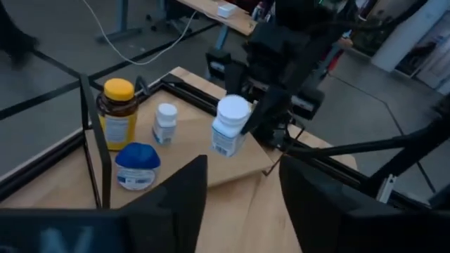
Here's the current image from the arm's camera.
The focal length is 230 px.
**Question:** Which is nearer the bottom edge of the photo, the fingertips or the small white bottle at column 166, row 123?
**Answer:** The fingertips are closer to the bottom edge than the small white bottle at column 166, row 123.

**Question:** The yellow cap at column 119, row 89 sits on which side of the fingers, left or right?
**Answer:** In this image, the yellow cap at column 119, row 89 sits on the gripper's left.

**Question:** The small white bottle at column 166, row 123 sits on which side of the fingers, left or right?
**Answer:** In this image, the small white bottle at column 166, row 123 sits on the gripper's left.

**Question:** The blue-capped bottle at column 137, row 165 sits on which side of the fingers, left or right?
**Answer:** In this image, the blue-capped bottle at column 137, row 165 sits on the gripper's left.

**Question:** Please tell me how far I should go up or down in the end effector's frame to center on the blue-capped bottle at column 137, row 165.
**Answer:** In the gripper's own frame, the vertical correction needed to align with the blue-capped bottle at column 137, row 165 is 121 millimeters down.

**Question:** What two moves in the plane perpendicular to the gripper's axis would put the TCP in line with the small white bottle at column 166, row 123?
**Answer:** The sideways and vertical offset from the gripper's axis to the small white bottle at column 166, row 123 is 134 millimeters left and 94 millimeters down.

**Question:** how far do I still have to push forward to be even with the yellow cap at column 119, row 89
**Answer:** The axial distance from the jaws to the yellow cap at column 119, row 89 is 293 millimeters.

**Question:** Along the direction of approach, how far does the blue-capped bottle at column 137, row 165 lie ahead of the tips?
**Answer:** Along the tool axis, the blue-capped bottle at column 137, row 165 sits beyond the tool tip by 218 millimeters.

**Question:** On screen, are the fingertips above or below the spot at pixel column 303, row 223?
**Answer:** In the image, the fingertips are above the spot at pixel column 303, row 223.

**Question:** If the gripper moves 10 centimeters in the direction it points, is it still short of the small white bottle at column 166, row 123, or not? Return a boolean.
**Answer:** true

